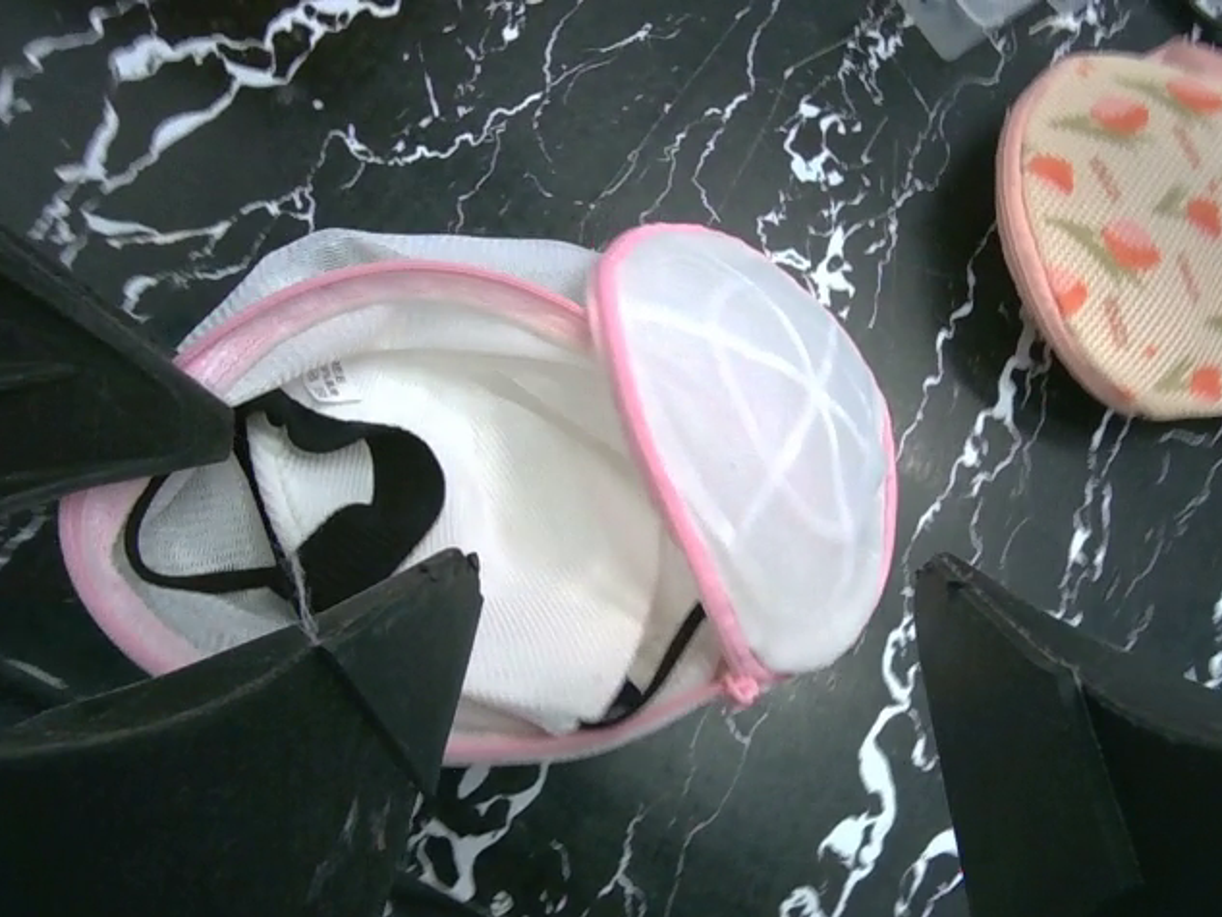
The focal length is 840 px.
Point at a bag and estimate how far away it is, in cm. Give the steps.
Location: (566, 410)
Edges: (64, 503), (894, 489)
Apparent size = sqrt((894 - 64)^2 + (503 - 489)^2) = 830 px
Physical size: about 21.4 cm
Distance from the camera = focal length * physical size / apparent size = 840 * 21.4 / 830 = 21.7 cm
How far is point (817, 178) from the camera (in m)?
0.370
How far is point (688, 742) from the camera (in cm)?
30.6
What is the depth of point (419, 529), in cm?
20.2
